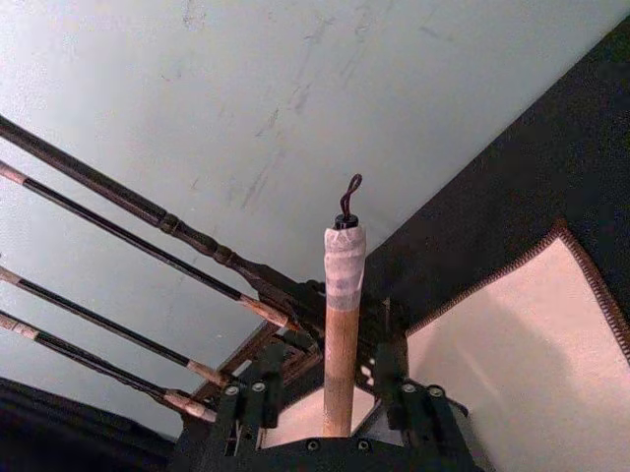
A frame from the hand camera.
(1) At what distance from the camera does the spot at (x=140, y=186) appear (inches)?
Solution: 18 inches
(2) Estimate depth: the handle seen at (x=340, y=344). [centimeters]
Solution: 15 centimeters
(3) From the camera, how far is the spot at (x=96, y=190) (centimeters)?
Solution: 24 centimeters
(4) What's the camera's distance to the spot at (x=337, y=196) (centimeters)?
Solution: 43 centimeters
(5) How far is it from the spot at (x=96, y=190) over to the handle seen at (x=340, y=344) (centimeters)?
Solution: 19 centimeters
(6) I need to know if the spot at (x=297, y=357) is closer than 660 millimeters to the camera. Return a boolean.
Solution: true
